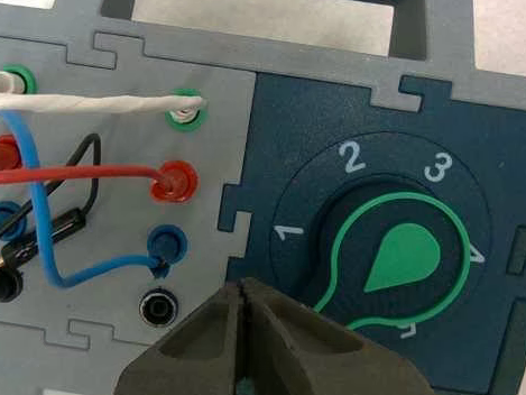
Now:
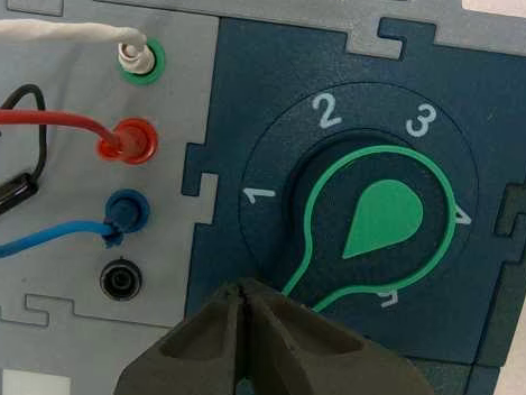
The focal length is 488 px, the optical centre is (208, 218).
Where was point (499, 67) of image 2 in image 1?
[509, 121]
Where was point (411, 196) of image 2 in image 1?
[429, 239]
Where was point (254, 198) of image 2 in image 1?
[283, 234]
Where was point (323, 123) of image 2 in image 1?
[348, 168]
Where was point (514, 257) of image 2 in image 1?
[525, 294]
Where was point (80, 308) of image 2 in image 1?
[119, 333]
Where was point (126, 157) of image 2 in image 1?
[168, 196]
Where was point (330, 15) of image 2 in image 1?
[356, 72]
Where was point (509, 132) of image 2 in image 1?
[519, 179]
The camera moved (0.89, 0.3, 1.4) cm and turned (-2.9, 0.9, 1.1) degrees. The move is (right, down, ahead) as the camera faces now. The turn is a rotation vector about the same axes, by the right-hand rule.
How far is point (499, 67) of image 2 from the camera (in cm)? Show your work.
Same point in image 1: (509, 121)
Lens distortion: small
Corrected for the turn = (509, 121) rotated by (2.9, -0.9, -1.1) degrees = (500, 90)
Shift in y = 90 - 67 = 23 px
Pixels from centre = 90 - 218 = -128 px
Depth = (focal length * move down - pixels from centre * move ahead) / shift = (488 * 0.3 - (-128) * 1.4) / 23 = (146.4 - (-179.2)) / 23 = 325.6 / 23 = 14.2 cm
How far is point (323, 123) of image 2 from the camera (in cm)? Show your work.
Same point in image 1: (348, 168)
Lens distortion: small
Corrected for the turn = (348, 168) rotated by (2.9, -0.9, -1.1) degrees = (339, 141)
Shift in y = 141 - 123 = 18 px
Pixels from centre = 141 - 218 = -77 px
Depth = (focal length * move down - pixels from centre * move ahead) / shift = (488 * 0.3 - (-77) * 1.4) / 18 = (146.4 - (-107.8)) / 18 = 254.2 / 18 = 14.1 cm
